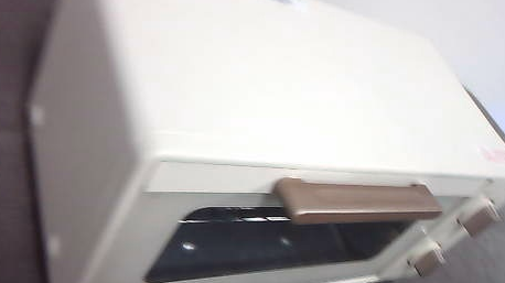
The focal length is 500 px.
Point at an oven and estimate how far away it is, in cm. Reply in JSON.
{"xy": [276, 102], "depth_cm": 31.2}
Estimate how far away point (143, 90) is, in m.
0.252
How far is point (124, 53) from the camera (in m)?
0.266
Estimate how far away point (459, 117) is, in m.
0.464
